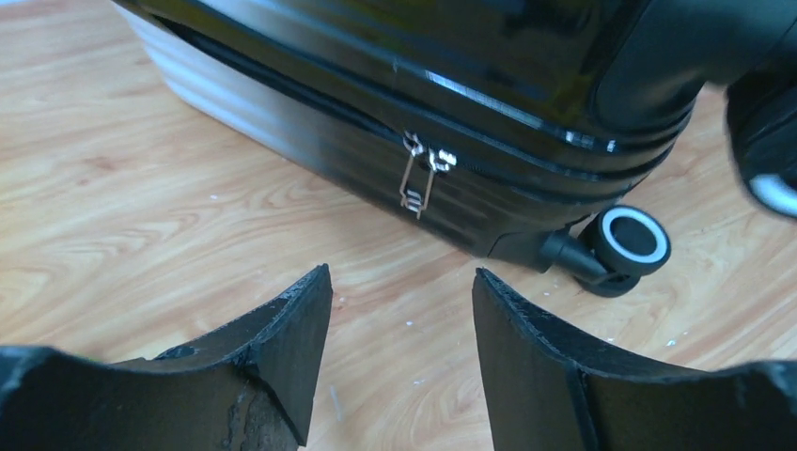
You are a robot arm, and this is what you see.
1. I'm trying to figure out the layout here. Is the black wheel at pixel [626, 239] on the left or the right of the luggage at pixel [488, 112] in the photo?
(a) left
(b) right
b
2. which direction in depth does the black wheel at pixel [626, 239] travel to get to the luggage at pixel [488, 112]: farther from the camera or closer to it?
(a) farther
(b) closer
b
